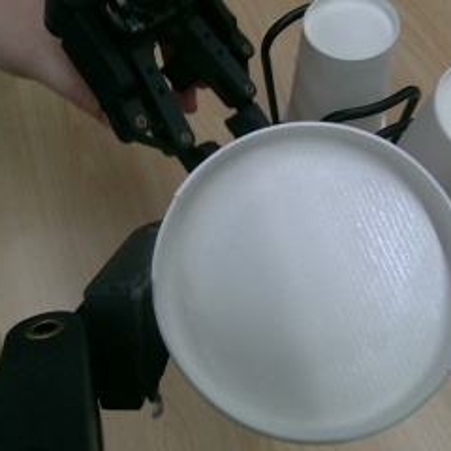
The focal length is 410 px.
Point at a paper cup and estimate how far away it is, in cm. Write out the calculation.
Position in the image: (314, 267)
Opposite edges: (243, 423), (384, 141)
Size in pixels = √((384 − 243)² + (423 − 141)²) = 315 px
True size ≈ 5.6 cm
Distance from the camera = focal length × true size / size in pixels = 410 × 5.6 / 315 = 7.3 cm
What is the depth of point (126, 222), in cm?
35.6
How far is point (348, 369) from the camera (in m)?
0.07
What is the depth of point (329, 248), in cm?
7.6
